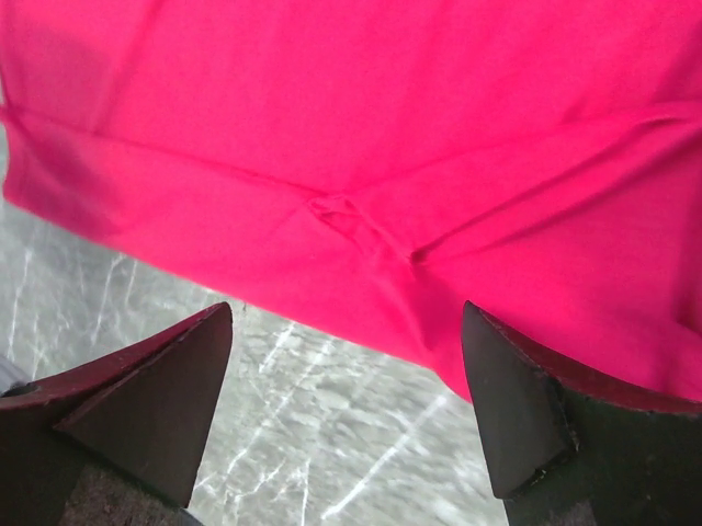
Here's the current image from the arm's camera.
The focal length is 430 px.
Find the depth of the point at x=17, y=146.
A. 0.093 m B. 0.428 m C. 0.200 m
B
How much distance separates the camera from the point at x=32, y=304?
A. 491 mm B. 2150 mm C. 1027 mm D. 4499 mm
A
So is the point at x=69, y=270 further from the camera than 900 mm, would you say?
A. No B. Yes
A
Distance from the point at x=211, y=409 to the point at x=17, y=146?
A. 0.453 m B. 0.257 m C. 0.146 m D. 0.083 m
A
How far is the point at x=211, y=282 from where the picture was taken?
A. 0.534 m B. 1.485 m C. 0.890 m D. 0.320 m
D
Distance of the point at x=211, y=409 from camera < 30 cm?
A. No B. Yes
B
